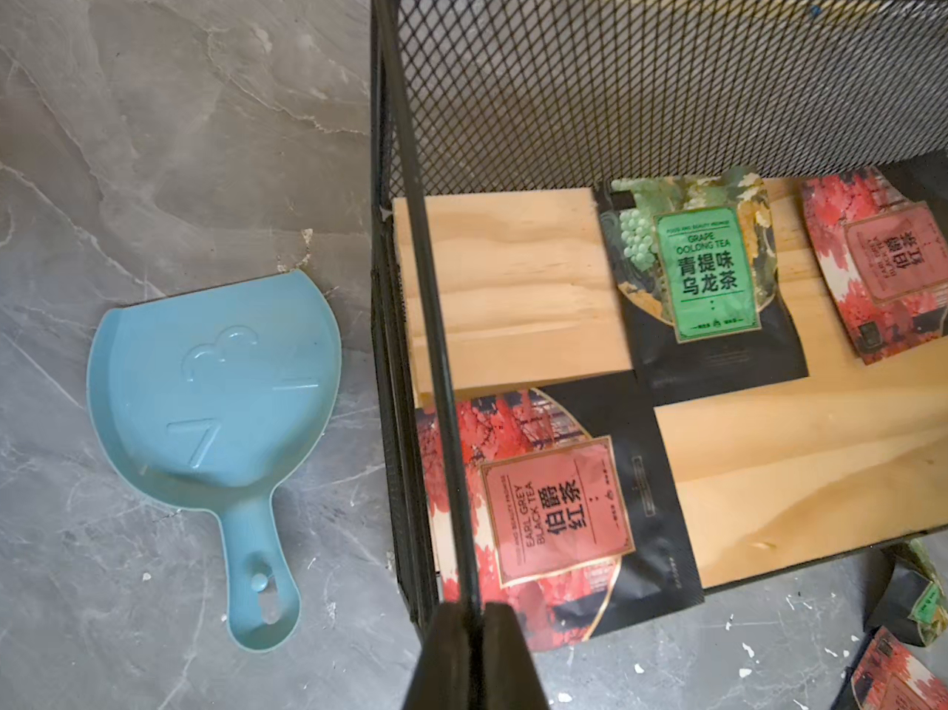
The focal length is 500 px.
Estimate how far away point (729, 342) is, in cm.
18.7
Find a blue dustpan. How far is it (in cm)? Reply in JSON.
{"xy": [213, 369], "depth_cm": 31.4}
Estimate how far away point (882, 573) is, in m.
0.37
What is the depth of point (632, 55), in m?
0.14
